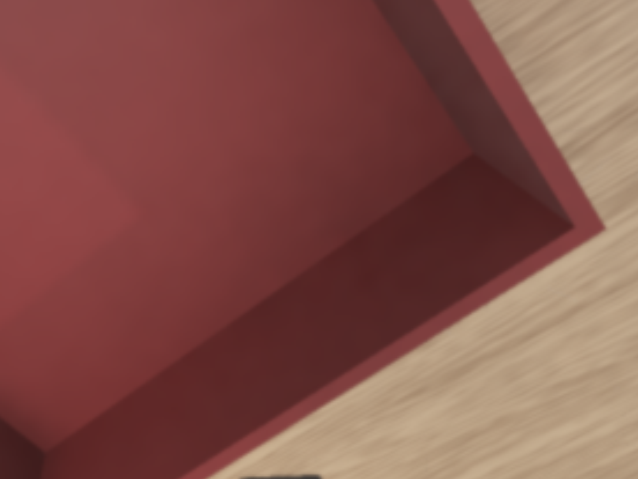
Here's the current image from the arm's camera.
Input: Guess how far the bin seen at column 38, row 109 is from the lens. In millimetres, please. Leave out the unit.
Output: 240
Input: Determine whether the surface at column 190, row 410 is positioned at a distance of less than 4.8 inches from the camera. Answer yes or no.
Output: No.
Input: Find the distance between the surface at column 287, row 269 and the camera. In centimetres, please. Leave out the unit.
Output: 30.1
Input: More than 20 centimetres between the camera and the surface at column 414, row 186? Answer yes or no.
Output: Yes.
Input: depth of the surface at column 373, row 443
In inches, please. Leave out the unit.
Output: 14.4
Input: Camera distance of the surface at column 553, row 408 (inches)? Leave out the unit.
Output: 15.0
